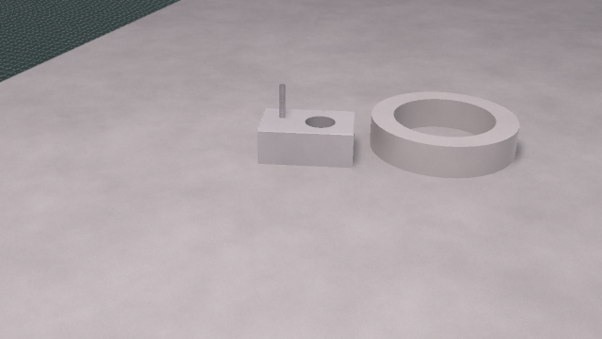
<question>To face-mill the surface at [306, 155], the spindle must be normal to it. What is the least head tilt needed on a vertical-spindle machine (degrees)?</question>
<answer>90°.</answer>
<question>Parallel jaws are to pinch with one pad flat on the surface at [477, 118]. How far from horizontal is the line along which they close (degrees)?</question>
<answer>0°.</answer>
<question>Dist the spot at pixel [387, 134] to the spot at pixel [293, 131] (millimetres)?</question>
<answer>67 mm.</answer>
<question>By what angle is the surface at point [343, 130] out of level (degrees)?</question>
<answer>2°.</answer>
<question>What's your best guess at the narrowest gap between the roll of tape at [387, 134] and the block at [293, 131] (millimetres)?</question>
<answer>13 mm.</answer>
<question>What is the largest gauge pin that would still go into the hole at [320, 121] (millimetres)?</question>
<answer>22 mm.</answer>
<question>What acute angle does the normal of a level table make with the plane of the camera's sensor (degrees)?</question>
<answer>26°.</answer>
